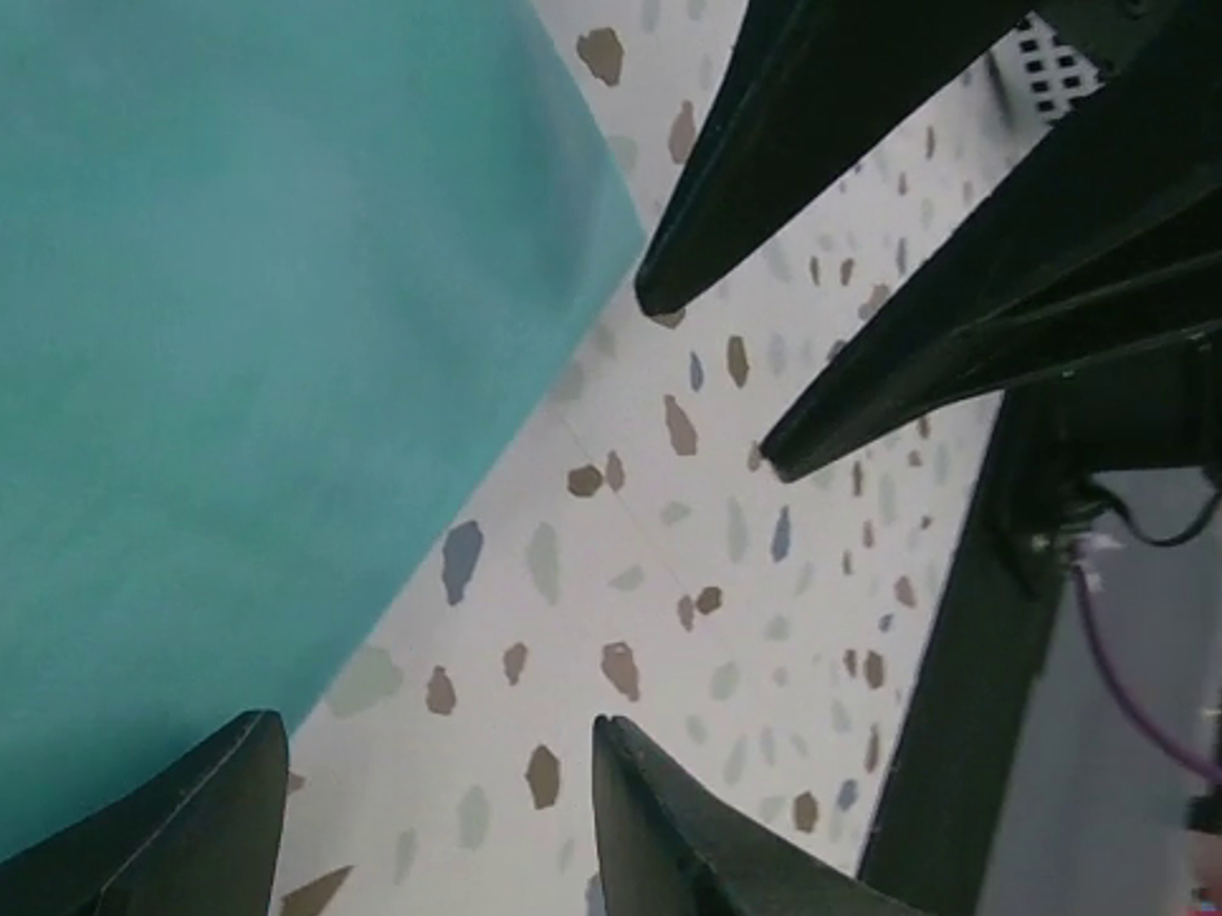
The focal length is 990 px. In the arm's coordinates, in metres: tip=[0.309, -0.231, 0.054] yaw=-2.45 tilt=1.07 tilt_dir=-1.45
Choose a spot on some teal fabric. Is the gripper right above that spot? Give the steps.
Teal fabric: at (115, 297)
Spot straight below the gripper: (256, 699)
Offset right in the image ~ -0.030 m
Offset up in the image ~ 0.068 m
Image right, in the arm's axes = (cos(yaw), sin(yaw)) = (cos(-2.45), sin(-2.45)) = (-0.770, -0.638)
Image up, in the arm's axes = (-sin(yaw), cos(yaw)) = (0.638, -0.770)
Move = offset right * image right + offset up * image up = -0.030 * (-0.770, -0.638) + 0.068 * (0.638, -0.770) = (0.066, -0.033) m
New position = tip + move = (0.309, -0.231) + (0.066, -0.033) = (0.375, -0.264) m
Length of the move = sqrt(0.066**2 + (-0.033)**2) = 0.074 m
Lined up (within 0.02 m)? 0.074 >= 0.02, so no
